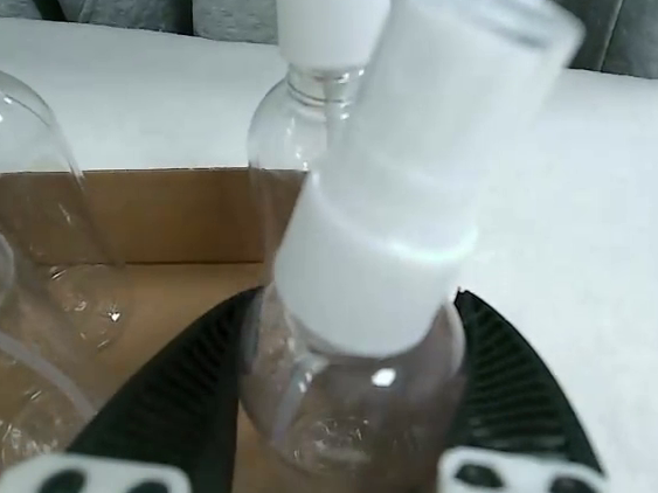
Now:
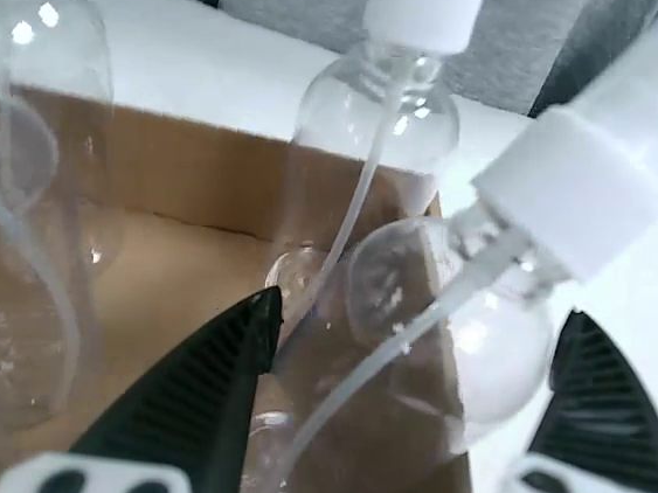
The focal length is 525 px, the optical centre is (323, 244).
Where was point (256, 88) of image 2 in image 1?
[242, 107]
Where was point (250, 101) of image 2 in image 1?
[237, 122]
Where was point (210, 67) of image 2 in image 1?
[194, 97]
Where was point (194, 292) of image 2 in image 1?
hidden
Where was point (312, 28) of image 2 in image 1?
hidden
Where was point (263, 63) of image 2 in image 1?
[246, 80]
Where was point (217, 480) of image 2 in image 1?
on the gripper
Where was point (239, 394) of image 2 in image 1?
on the gripper
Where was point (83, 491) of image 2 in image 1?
on the gripper
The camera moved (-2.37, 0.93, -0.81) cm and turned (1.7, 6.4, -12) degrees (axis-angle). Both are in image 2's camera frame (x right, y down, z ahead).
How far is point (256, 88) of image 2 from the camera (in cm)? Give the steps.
In image 1: (242, 107)
Lens distortion: small
Corrected for the turn = (242, 107) rotated by (-1.7, -6.4, 12) degrees = (211, 101)
Disparity in x = 211 - 256 = -45 px
Pixels from centre = 211 - 323 = -112 px
Depth = (focal length * move right - pixels from centre * move ahead) / disparity = (525 * (-2.37) - (-112) * (-0.81)) / (-45) = (-1244.25 - 90.72) / (-45) = -1334.97 / (-45) = 29.7 cm
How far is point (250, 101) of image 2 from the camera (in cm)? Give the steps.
In image 1: (237, 122)
Lens distortion: small
Corrected for the turn = (237, 122) rotated by (-1.7, -6.4, 12) degrees = (203, 114)
Disparity in x = 203 - 250 = -47 px
Pixels from centre = 203 - 323 = -120 px
Depth = (focal length * move right - pixels from centre * move ahead) / disparity = (525 * (-2.37) - (-120) * (-0.81)) / (-47) = (-1244.25 - 97.2) / (-47) = -1341.45 / (-47) = 28.5 cm
